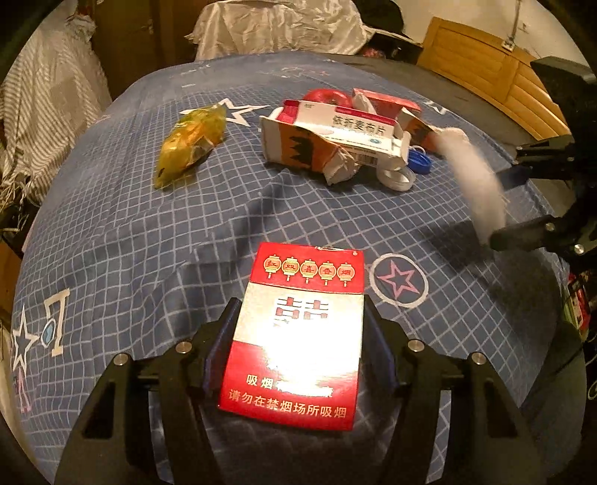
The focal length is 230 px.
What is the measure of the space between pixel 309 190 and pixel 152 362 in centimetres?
16.0

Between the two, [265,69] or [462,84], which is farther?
[462,84]

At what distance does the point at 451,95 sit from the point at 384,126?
3.017 ft

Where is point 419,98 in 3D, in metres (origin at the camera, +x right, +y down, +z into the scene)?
(0.338, -0.430, 0.481)

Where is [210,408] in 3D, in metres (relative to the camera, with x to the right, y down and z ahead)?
(-0.043, 0.076, 0.086)

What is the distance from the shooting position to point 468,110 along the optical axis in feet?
1.85

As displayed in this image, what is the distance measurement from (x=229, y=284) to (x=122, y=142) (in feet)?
1.09

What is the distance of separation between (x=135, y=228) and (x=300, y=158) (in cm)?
15.3

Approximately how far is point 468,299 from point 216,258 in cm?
17.2

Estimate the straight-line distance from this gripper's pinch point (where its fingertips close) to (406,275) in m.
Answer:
0.07

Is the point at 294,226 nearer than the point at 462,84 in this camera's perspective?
Yes

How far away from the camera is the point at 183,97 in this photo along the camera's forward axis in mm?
358

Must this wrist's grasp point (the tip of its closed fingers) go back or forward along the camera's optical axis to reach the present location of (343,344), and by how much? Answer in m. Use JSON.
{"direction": "back", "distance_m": 0.041}

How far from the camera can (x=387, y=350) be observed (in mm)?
75

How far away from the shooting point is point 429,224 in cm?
17.0

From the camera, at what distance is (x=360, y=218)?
167 mm

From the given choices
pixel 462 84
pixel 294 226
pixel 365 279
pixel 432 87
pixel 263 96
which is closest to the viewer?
pixel 365 279

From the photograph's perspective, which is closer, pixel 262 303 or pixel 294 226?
pixel 262 303

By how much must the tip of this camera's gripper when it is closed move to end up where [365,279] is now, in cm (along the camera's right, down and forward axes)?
(4.0, -1.7, 0.4)

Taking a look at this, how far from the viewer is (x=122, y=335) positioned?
0.10 meters

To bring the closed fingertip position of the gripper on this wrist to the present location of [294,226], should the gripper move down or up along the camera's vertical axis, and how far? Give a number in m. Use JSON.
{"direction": "up", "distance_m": 0.051}

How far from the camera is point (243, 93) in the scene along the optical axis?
0.36 metres

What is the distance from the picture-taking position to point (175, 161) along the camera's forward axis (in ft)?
0.57

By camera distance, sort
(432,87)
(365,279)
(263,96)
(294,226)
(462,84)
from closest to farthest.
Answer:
(365,279), (294,226), (263,96), (432,87), (462,84)

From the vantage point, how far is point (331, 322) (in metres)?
0.10

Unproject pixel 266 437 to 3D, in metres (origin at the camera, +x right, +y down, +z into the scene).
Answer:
(-0.016, 0.088, 0.081)

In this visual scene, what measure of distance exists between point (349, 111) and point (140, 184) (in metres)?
0.22
